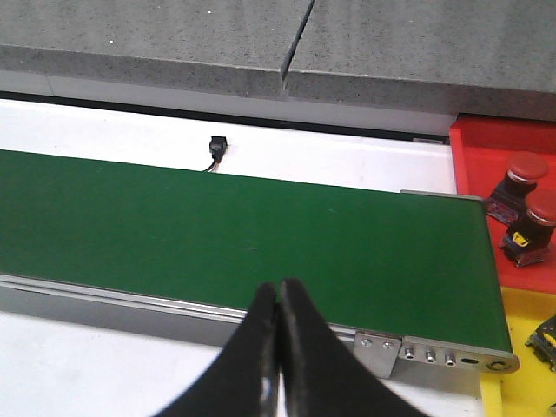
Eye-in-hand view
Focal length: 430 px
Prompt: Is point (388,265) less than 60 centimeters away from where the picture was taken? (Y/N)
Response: Y

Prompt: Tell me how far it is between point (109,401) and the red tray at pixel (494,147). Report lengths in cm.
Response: 51.7 centimeters

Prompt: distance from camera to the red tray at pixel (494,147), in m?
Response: 0.552 meters

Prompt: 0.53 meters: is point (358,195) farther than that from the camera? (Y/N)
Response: N

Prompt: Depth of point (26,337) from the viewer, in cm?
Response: 39.8 centimeters

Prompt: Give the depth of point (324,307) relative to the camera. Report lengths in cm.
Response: 33.1 centimeters

